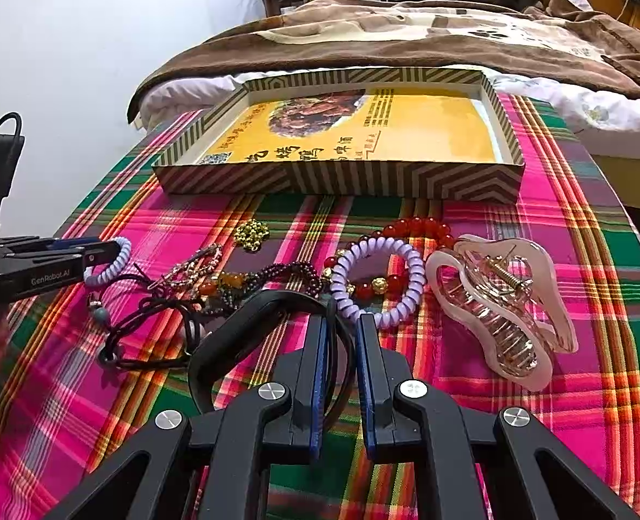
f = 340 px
Measure the spot at pixel (224, 304) to the spot at pixel (306, 11), straight line. (Unit: m) Just the number. -> 1.240
I want to know how far the spot at pixel (381, 105) is from the spot at pixel (270, 91). (Unit: m) Just the number. -> 0.170
Find the distance between the spot at pixel (306, 11) and the camera. (Unit: m) Just the number. -> 0.997
Compute the depth of the spot at pixel (186, 357) in camera coordinates. (Unit: m) Just the number. -> 0.177
Do you think the spot at pixel (381, 105) or the spot at pixel (554, 72) is closer to the camera? -> spot at pixel (381, 105)
